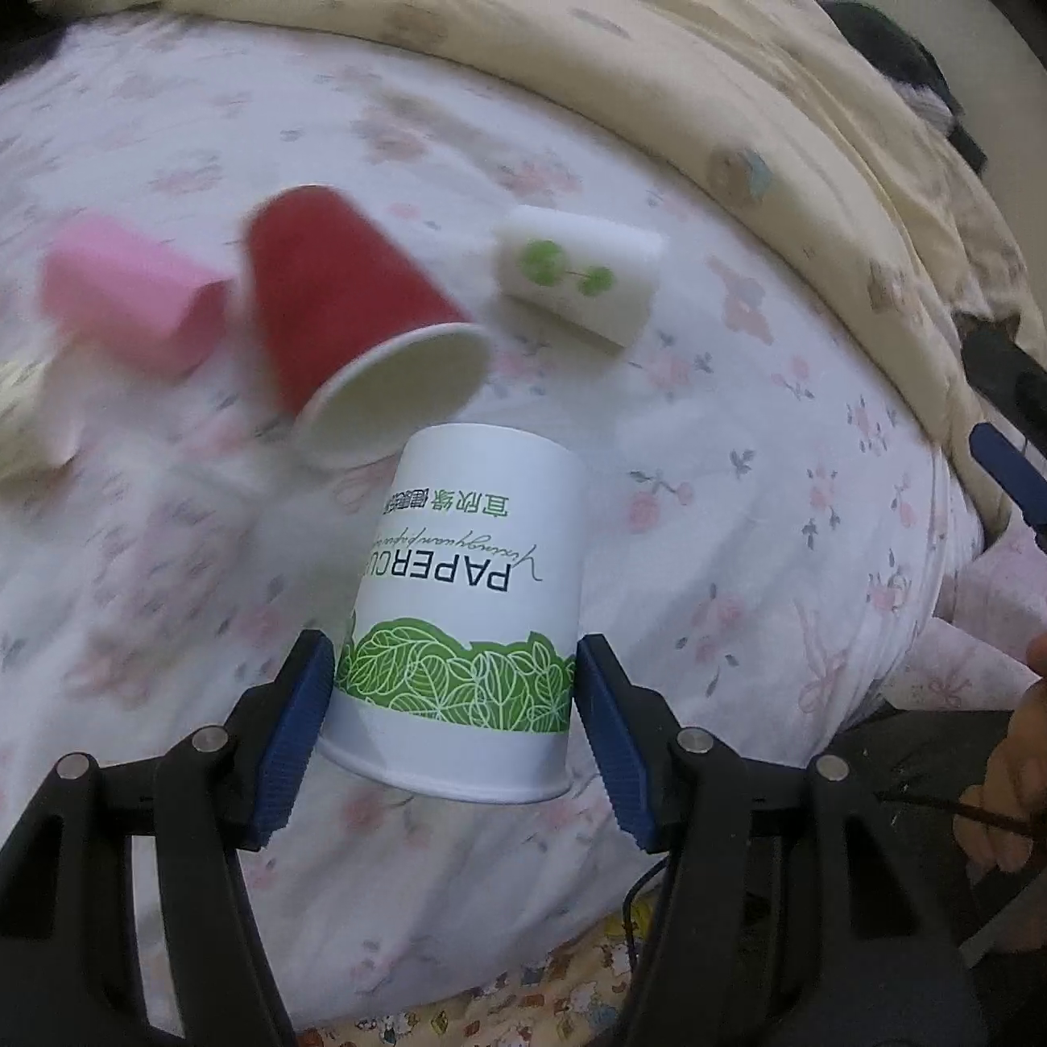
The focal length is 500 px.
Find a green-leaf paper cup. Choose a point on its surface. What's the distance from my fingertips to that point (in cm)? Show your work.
Where the fingertips would meet: pixel (450, 646), depth ≈ 13.1 cm
Green-leaf paper cup: pixel (454, 674), depth ≈ 9.2 cm
Ahead = object depth - fingertip depth = 9.2 - 13.1 = -3.9 cm
Right of the fingertips ≈ 0.1 cm
Down from the fingertips ≈ -0.5 cm
Total distance = sqrt(ahead^2 + right^2 + down^2) = sqrt((-3.9)^2 + 0.1^2 + (-0.5)^2) = 3.9 cm
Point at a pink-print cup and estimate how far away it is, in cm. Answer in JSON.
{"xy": [114, 288], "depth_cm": 16.9}
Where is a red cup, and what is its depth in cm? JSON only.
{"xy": [374, 357], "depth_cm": 15.1}
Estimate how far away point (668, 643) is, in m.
0.22
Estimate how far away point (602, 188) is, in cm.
27.1
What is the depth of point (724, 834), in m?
0.05
